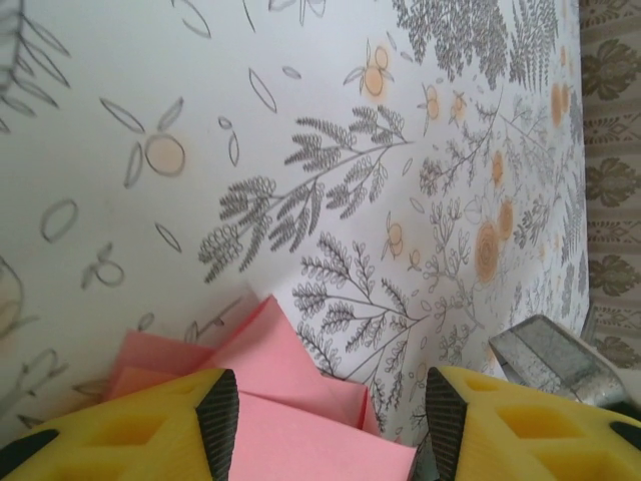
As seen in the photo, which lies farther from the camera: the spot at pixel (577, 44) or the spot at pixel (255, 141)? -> spot at pixel (577, 44)
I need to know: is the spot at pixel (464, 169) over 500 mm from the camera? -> no
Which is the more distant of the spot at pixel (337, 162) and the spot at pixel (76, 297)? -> spot at pixel (337, 162)
